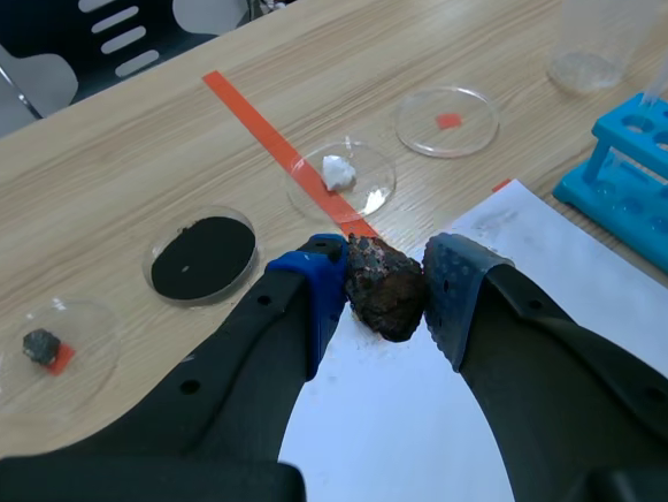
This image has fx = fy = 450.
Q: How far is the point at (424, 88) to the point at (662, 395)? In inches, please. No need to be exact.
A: Somewhere around 16 inches.
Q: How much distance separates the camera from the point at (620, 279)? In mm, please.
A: It's 296 millimetres away.
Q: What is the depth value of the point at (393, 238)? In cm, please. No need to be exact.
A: It's roughly 34 centimetres from the lens.
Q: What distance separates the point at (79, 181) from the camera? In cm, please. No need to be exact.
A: Estimated at 43 centimetres.
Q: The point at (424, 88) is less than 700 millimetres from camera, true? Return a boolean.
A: True
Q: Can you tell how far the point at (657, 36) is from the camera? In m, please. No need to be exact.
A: Roughly 0.44 metres.
